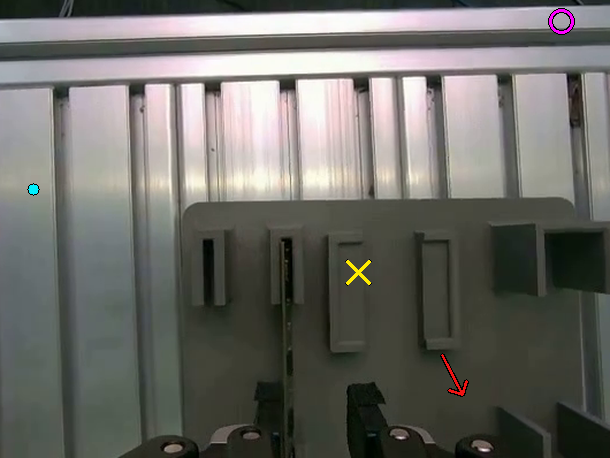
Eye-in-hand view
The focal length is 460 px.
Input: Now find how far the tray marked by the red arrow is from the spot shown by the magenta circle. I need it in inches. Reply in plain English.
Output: The actual distance between the spot shown by the magenta circle and the tray marked by the red arrow is close to 8.3 inches.
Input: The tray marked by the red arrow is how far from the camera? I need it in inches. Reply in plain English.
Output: The tray marked by the red arrow has a depth from the camera of 9.3 inches.
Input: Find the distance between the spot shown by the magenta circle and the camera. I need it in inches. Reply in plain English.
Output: Relative to the camera, the spot shown by the magenta circle sits at a depth of 10.0 inches.
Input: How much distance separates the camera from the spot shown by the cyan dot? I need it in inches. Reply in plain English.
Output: The distance between the lens and the spot shown by the cyan dot is 9.2 inches.
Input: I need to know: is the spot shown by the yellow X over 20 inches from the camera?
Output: no
